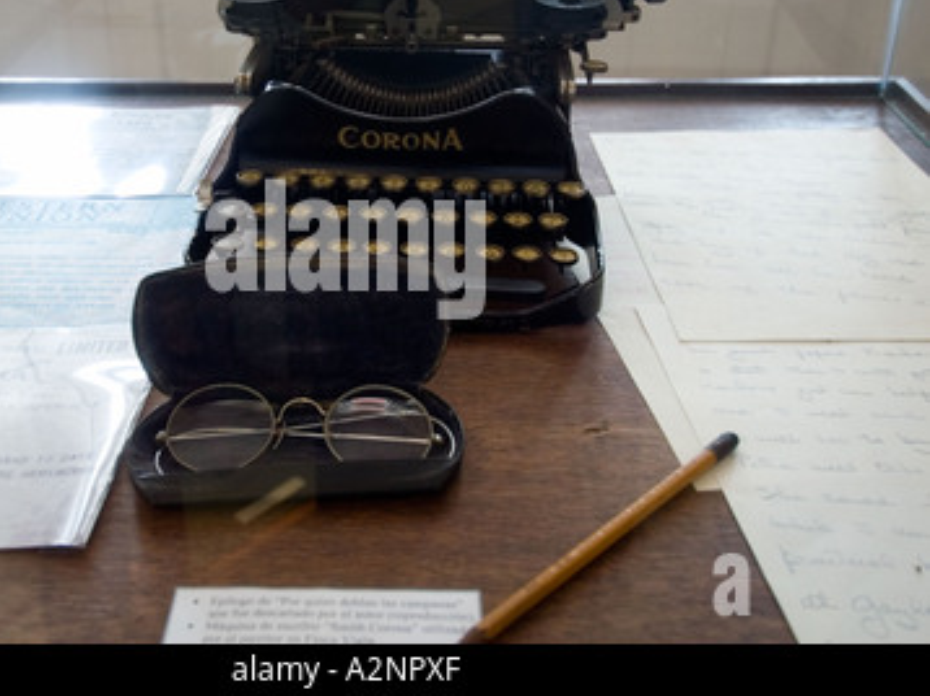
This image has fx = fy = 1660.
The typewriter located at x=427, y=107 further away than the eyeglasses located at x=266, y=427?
yes
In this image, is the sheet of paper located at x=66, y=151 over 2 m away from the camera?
no
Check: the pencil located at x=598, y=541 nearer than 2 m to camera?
yes
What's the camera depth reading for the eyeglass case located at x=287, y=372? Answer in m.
0.771 m
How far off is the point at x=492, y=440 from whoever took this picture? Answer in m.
0.764 m
